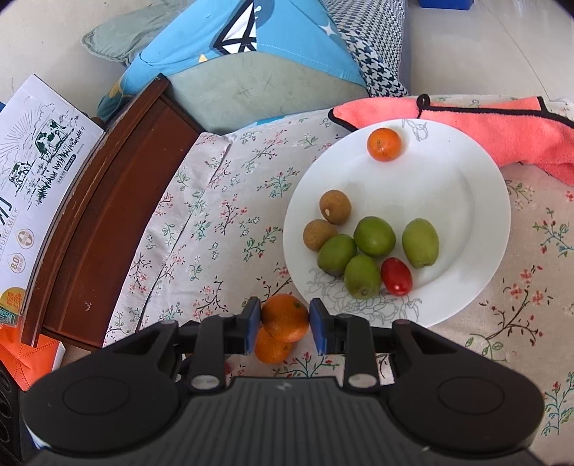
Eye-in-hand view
What's the distance to the plate located at x=466, y=200 from the camera position (millimetres)? Leave out the unit.

173

Next: the red tomato located at x=395, y=276 or the dark wooden board located at x=104, y=214, which is closer to the camera?

red tomato

Estimate how far from the lens the spot at pixel x=302, y=123 is. Use millimetres. Leave out the unit.

358

Camera distance of the spot at pixel x=305, y=269 (millimetres)? Leave out the unit.

229

How far into the scene is the spot at pixel x=94, y=278, counting from the camera (millimetres)? Leave out the unit.

329

